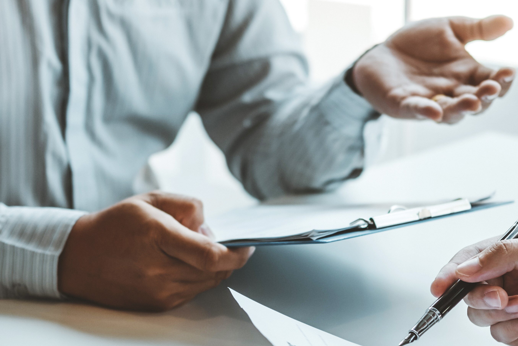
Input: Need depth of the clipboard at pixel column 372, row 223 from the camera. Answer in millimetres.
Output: Roughly 770 mm from the viewpoint.
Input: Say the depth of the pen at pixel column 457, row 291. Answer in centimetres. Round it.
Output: Roughly 71 cm from the viewpoint.
